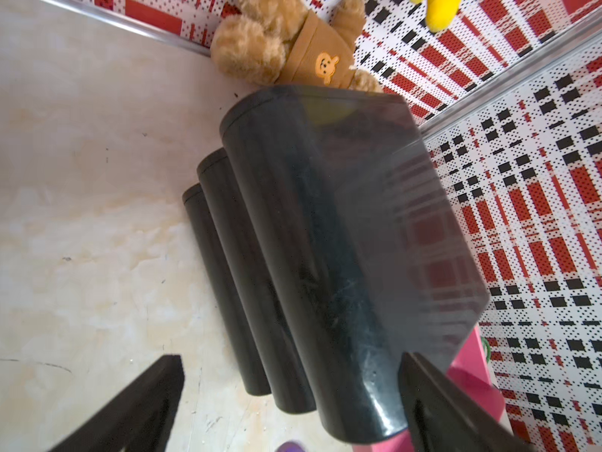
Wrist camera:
the cabinet at pixel x=315, y=234 vs the spot at x=176, y=430, which is further away
Reply in plain English.
Answer:
It's the spot at x=176, y=430.
Checking: how far is the spot at x=147, y=291 from my camera right now, in millimeters? Reply in plain English.
Answer:
The depth is 235 mm.
Please verify whether the lens is less than 280 mm from the spot at x=398, y=215. True or false?
Answer:
True
